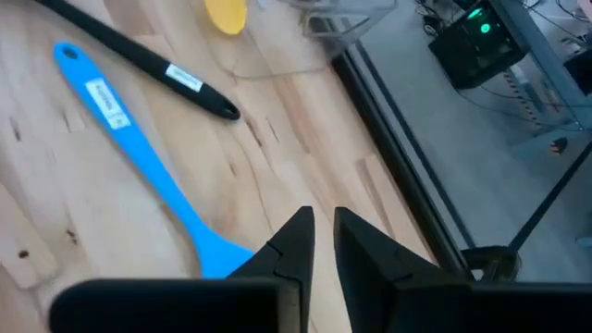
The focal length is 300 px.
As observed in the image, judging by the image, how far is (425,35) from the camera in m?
2.57

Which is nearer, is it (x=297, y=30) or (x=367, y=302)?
(x=367, y=302)

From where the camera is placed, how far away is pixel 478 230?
1.90 m

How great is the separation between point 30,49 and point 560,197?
359.5 cm

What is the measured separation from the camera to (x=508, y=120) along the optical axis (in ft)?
9.07

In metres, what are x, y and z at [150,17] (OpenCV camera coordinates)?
(-0.132, -0.137, 0.272)

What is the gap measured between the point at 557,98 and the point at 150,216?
322.3 cm

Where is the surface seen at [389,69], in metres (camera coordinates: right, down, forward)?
(0.651, -0.682, 2.086)

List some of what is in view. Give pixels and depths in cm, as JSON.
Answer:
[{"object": "blue spatula", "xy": [140, 139], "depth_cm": 21.5}, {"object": "black slotted spoon", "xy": [140, 59], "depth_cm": 23.9}]

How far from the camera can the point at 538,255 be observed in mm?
2143

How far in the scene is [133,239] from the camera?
0.20 m

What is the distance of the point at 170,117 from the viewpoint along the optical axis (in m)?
0.25

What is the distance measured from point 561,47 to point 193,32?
3177mm

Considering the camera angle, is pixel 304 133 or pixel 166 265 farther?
pixel 304 133

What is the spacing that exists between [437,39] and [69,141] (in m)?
2.85

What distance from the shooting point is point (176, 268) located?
0.681 feet

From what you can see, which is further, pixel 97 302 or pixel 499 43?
pixel 499 43

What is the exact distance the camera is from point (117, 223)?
20.0 centimetres
